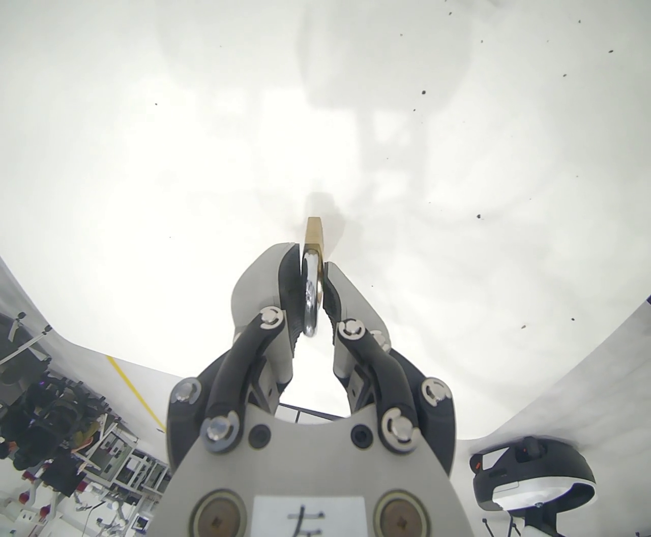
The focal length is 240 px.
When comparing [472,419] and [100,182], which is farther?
[472,419]

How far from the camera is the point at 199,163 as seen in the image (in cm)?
14.5

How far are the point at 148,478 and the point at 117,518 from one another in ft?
2.812

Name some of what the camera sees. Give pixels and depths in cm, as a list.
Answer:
- table (153, 153): 14.6 cm

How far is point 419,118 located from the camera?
11.3 centimetres

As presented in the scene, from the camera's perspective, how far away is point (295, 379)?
0.916 ft

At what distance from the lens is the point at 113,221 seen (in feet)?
0.608

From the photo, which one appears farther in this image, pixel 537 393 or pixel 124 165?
pixel 537 393

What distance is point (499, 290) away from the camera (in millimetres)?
163

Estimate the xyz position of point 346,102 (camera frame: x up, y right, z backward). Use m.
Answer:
(0.080, 0.014, -0.114)

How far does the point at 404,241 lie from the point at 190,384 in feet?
0.444

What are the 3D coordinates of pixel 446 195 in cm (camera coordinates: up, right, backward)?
(4.1, 7.2, -13.2)

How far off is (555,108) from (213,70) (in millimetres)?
162

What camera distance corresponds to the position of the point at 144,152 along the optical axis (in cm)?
14.7

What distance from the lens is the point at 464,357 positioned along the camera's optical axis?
21.1 centimetres

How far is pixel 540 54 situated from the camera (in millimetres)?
90

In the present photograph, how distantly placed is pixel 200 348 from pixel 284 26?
0.288m

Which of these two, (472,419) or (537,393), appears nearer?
(537,393)
